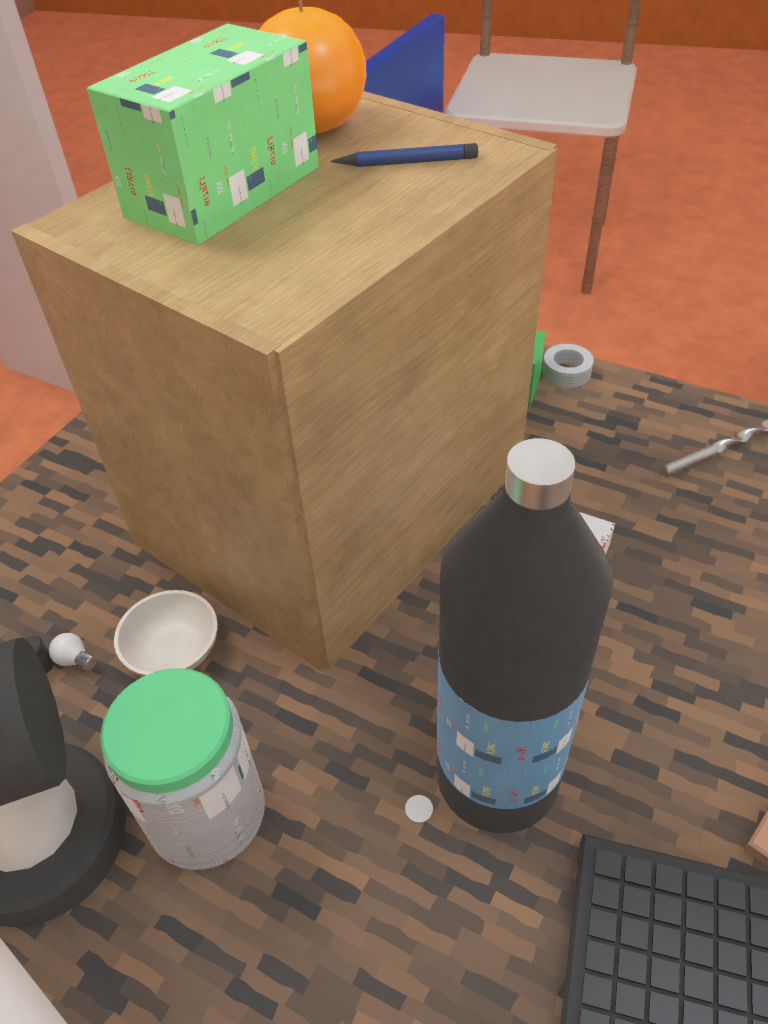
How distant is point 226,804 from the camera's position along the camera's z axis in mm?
515

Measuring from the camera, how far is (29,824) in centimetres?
50.8

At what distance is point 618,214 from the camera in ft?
8.53

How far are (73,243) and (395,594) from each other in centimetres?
36.3

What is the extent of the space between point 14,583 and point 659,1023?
1.950ft

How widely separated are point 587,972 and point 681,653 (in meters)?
0.26

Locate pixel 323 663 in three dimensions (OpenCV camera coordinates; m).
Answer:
(-0.048, 0.120, 0.663)

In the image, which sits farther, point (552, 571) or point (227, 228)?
point (227, 228)

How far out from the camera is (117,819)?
0.57 m

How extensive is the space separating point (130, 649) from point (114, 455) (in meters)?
0.16

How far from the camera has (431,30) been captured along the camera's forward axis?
1.99 meters

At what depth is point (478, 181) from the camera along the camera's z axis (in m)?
0.56

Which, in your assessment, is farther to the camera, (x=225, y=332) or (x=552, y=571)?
(x=225, y=332)

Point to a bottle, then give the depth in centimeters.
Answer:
[517,642], 40.5 centimeters

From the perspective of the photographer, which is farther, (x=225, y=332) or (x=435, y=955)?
(x=435, y=955)

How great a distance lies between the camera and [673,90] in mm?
3219

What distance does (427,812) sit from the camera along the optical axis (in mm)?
584

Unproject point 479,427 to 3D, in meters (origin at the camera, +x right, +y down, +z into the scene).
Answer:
(0.079, -0.070, 0.695)
